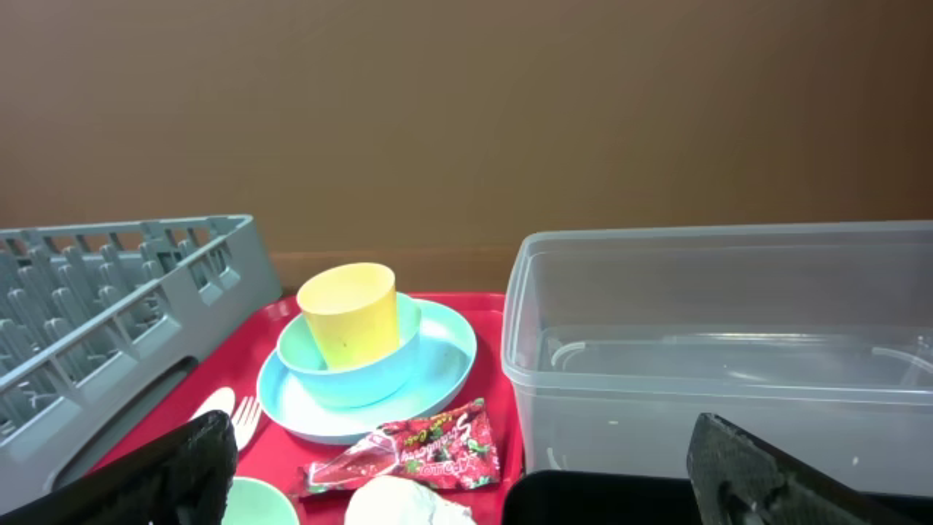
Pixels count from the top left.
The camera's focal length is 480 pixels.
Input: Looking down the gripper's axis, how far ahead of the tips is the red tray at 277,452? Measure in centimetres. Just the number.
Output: 17.9
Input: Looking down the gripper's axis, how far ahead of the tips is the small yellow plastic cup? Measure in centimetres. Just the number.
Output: 23.8
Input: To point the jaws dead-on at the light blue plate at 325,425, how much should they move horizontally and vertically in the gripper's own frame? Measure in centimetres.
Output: 10.2 to the left, then 18.3 down
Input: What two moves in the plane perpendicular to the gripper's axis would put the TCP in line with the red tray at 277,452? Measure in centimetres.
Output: 13.5 to the left, then 19.6 down
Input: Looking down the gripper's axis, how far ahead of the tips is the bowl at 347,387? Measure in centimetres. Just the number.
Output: 20.4
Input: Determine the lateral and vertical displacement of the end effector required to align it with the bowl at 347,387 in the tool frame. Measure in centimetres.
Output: 8.5 to the left, then 15.6 down
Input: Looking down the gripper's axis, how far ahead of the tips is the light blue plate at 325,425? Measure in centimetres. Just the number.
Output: 19.3
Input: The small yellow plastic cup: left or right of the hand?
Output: left
